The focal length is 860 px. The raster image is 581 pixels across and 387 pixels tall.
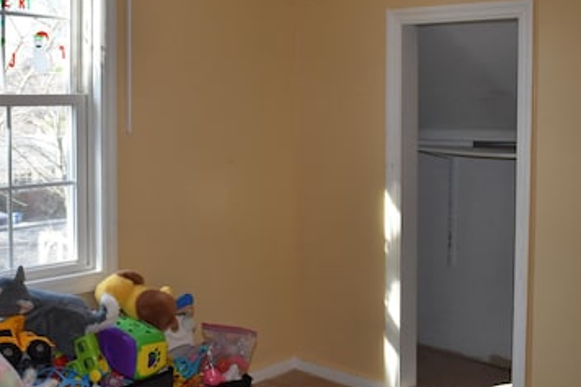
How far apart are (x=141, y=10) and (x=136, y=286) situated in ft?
3.67

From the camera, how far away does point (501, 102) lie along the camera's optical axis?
4.47m

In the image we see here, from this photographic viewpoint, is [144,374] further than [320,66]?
No

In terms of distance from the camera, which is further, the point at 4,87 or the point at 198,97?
the point at 198,97

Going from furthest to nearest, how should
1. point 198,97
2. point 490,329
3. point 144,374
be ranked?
point 490,329 > point 198,97 > point 144,374

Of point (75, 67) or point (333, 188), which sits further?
point (333, 188)

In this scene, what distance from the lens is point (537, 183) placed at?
3.51 metres

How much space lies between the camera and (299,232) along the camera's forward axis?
435cm

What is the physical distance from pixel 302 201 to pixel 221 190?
538 millimetres

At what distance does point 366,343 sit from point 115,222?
1.40 metres

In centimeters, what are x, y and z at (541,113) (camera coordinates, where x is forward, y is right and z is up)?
(348, 98, 32)

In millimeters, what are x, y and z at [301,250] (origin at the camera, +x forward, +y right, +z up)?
(4355, 51, -284)

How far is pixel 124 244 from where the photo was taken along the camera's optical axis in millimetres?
3505

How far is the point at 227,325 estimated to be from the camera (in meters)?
3.87

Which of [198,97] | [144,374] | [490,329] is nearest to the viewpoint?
[144,374]

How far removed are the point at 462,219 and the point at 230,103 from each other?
145cm

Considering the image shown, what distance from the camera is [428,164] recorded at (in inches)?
187

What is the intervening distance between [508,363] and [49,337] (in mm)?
2440

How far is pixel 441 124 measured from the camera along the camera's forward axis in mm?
4809

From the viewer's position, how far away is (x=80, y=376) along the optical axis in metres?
2.96

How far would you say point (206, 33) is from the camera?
379cm

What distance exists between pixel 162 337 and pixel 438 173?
211 centimetres

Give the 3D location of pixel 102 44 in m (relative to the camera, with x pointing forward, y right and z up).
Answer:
(3.31, -0.74, 0.58)
